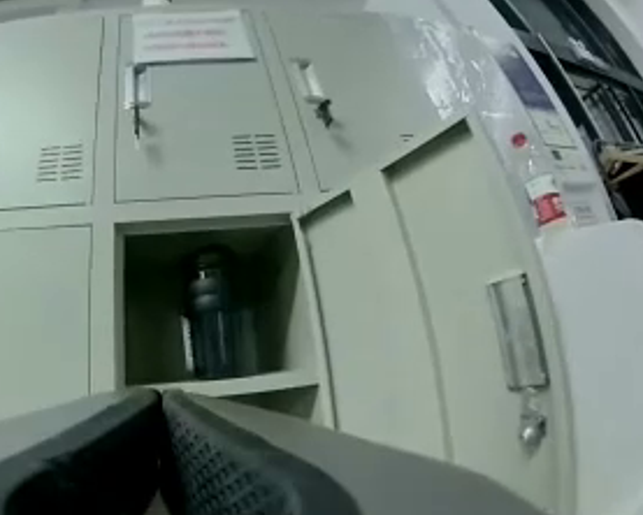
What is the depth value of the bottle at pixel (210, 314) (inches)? I'd say 19.2 inches.
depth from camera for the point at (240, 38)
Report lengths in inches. The depth is 23.0 inches.
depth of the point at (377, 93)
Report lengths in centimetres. The point at (377, 93) sits about 65.6 centimetres away.
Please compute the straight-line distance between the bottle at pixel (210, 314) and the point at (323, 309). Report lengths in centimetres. I'd say 15.9 centimetres.
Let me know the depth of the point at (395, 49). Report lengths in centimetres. 73.3 centimetres.
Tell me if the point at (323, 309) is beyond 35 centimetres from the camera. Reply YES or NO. YES
